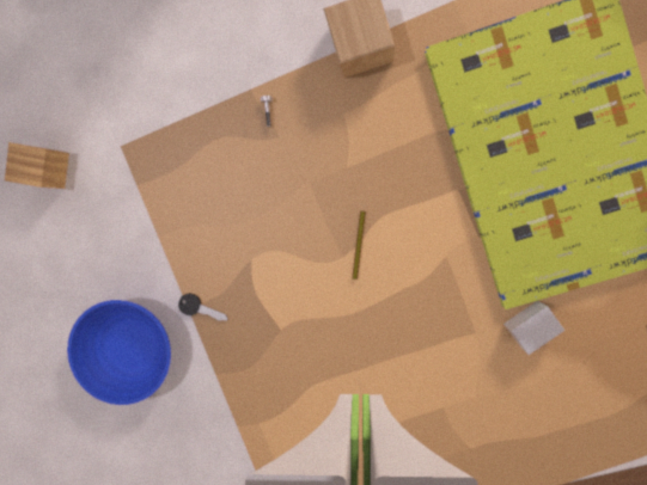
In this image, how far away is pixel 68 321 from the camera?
0.457m

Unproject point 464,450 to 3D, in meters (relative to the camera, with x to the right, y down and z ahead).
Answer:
(0.116, 0.172, 0.424)

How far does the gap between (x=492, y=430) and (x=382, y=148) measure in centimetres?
24.7

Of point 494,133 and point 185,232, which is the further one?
point 185,232

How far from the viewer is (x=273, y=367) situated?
0.438 m

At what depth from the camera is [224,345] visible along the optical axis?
442 mm

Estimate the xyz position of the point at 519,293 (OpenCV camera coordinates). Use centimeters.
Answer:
(15.3, 4.0, 40.0)

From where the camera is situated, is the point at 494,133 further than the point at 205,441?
No

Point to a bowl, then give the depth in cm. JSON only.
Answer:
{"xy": [118, 351], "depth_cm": 44.9}

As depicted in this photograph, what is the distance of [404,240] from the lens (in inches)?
16.50

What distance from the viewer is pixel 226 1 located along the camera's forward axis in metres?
0.424

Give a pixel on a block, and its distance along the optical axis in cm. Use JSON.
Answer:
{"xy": [533, 326], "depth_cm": 38.6}

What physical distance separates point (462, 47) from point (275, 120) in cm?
15.6

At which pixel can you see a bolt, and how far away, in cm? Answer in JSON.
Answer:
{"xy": [267, 106], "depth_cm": 41.9}

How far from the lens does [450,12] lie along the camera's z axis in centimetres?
40.4

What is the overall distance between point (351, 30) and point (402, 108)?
74 mm

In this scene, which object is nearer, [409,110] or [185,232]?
[409,110]

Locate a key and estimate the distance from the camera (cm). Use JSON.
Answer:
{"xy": [196, 307], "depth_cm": 43.9}

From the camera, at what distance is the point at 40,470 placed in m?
0.468

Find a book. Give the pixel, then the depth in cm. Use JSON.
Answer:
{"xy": [559, 148], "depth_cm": 39.0}

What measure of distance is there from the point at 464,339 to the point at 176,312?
0.792 feet

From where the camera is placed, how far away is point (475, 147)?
15.63 inches
